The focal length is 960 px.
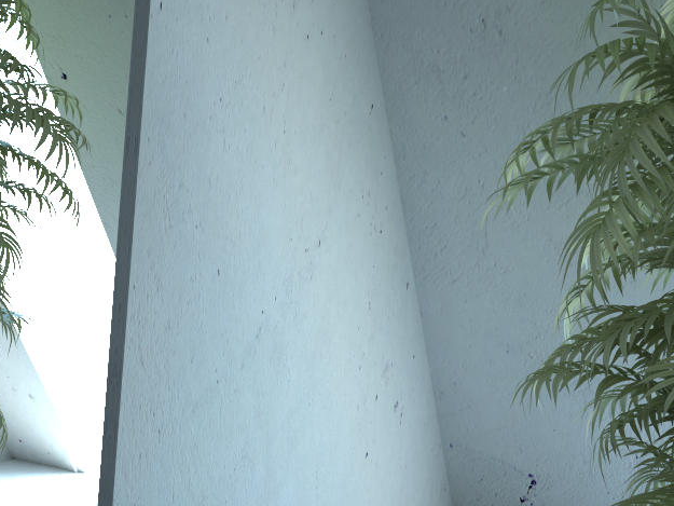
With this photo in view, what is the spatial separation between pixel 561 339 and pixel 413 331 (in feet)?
1.51

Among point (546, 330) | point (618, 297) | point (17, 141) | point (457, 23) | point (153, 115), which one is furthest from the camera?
point (546, 330)

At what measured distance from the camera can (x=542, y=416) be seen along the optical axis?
311cm

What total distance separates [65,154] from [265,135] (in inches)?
24.1

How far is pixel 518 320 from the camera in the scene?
9.56 feet

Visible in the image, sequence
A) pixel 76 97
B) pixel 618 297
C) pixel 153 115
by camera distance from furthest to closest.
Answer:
pixel 618 297 → pixel 153 115 → pixel 76 97

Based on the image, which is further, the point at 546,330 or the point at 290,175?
the point at 546,330

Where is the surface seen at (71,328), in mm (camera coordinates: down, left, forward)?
(123, 429, 1562)

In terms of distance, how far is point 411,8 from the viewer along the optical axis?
245 cm

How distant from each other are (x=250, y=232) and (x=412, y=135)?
0.80m

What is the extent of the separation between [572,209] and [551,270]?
0.73 feet

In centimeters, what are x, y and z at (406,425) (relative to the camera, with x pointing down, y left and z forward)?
(55, -22, 302)

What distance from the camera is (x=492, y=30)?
2.40 meters

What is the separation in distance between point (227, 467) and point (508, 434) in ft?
4.80

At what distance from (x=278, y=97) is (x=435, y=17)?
0.57 metres

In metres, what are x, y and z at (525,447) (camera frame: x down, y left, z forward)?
(0.66, -0.64, 3.22)

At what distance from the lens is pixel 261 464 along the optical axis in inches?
84.8

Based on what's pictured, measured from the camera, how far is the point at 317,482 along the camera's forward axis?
8.00 ft

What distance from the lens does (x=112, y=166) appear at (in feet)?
5.34

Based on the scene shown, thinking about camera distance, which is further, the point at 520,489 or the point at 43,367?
the point at 520,489

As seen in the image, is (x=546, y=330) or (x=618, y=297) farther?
(x=546, y=330)

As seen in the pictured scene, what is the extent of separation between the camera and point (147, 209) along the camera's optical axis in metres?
1.70

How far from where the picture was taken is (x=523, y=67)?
2.42 m
